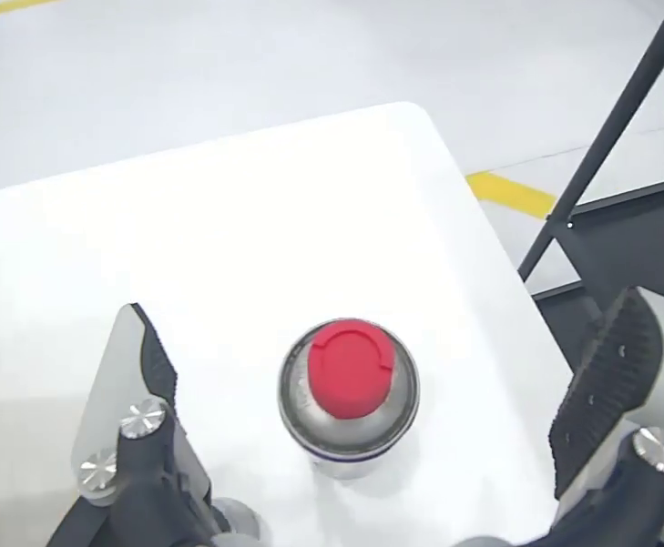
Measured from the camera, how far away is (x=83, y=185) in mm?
457

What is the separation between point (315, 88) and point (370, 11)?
1.549 ft

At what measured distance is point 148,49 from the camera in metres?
1.57

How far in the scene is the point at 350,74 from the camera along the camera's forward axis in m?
1.43

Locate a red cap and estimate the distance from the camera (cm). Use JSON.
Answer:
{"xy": [348, 369], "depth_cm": 15.8}

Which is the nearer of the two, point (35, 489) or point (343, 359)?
point (343, 359)

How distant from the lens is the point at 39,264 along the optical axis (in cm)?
41.6

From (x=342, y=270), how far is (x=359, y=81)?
1190 mm

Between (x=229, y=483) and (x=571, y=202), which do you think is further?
(x=571, y=202)

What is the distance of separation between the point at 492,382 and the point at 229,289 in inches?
9.43

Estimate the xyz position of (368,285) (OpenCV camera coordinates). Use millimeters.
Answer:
(28, 11, 391)

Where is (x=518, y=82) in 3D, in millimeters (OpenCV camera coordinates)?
(597, -629, 1370)

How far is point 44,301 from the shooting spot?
15.70 inches

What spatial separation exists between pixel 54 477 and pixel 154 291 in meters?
0.16

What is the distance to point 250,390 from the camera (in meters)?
0.35

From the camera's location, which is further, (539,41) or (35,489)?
(539,41)

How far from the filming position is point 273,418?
13.44 inches

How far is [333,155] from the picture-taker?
0.46 meters

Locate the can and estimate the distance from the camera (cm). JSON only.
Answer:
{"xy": [348, 413], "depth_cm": 16.2}
